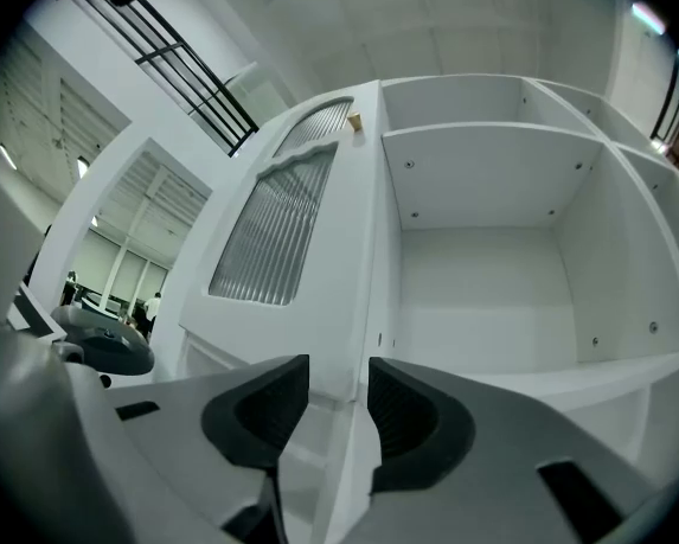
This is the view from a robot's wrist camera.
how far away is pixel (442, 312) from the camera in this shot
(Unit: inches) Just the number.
12.9
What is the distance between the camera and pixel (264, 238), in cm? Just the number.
23.0
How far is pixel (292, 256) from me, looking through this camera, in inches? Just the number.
7.7
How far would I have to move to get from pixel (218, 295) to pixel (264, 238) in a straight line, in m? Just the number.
0.104
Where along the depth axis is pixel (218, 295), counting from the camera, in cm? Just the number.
22.3
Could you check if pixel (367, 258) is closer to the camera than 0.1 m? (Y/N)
N
